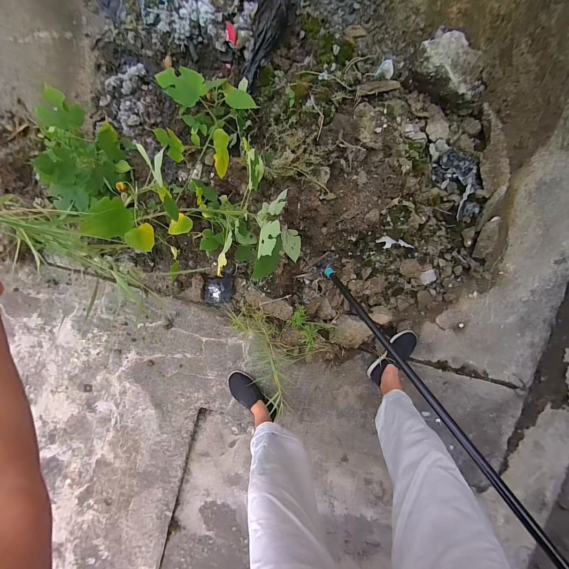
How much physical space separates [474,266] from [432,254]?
18.8cm

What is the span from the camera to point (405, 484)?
1.937ft

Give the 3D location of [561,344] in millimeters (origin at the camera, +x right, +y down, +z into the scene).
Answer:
(1146, 250, 1146)

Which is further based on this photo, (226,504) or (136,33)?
(226,504)

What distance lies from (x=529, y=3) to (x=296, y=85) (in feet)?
2.902

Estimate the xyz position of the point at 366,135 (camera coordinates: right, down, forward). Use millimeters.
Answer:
(247, -449, 836)

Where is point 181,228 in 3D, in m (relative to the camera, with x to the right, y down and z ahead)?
(-0.307, -0.166, 0.826)

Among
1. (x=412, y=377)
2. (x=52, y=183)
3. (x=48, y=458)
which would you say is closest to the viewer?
(x=412, y=377)

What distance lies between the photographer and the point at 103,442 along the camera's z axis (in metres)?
1.085

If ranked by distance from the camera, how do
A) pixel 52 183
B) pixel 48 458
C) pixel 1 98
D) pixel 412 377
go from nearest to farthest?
pixel 412 377 < pixel 52 183 < pixel 1 98 < pixel 48 458

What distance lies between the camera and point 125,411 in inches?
42.41

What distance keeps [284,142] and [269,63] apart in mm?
304

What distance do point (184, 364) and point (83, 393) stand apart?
0.407 m

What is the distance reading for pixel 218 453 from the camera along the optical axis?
115.1 cm

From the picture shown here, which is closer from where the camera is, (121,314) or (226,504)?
(121,314)

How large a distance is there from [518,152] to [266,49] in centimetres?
94.7

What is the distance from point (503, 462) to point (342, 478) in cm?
73.2

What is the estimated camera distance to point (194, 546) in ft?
3.954

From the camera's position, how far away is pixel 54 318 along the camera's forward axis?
1027mm

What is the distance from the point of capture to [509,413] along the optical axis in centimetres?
116.9

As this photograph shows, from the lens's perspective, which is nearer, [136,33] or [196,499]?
[136,33]

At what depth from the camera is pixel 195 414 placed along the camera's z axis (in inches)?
42.90

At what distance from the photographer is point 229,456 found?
115.4 cm
